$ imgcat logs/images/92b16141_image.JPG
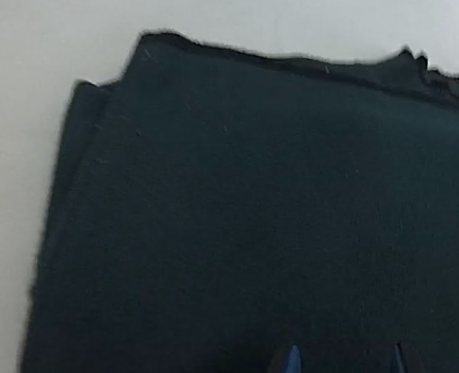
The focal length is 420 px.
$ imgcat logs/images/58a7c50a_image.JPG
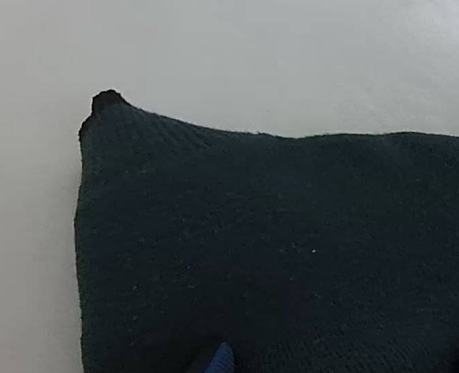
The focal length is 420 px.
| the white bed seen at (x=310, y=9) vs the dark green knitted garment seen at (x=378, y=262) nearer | the dark green knitted garment |
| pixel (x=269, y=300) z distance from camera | 12 centimetres |
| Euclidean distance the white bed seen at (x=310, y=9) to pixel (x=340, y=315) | 26 centimetres |
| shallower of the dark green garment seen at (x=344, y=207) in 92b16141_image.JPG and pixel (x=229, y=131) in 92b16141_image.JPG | the dark green garment seen at (x=344, y=207) in 92b16141_image.JPG |
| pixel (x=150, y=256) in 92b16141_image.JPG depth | 17 centimetres |
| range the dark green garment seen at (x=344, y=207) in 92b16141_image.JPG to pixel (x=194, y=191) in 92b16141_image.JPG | 7 centimetres |
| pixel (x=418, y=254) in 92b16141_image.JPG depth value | 17 centimetres |
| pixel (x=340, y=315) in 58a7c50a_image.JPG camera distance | 11 centimetres |
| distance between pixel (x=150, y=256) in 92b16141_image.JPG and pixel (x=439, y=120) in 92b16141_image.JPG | 21 centimetres |
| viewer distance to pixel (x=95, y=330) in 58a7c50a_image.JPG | 12 centimetres |
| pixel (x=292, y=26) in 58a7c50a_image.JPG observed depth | 29 centimetres |
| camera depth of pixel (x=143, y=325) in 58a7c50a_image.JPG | 12 centimetres |
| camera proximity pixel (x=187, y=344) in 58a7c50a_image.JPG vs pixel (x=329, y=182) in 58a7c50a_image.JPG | pixel (x=187, y=344) in 58a7c50a_image.JPG |
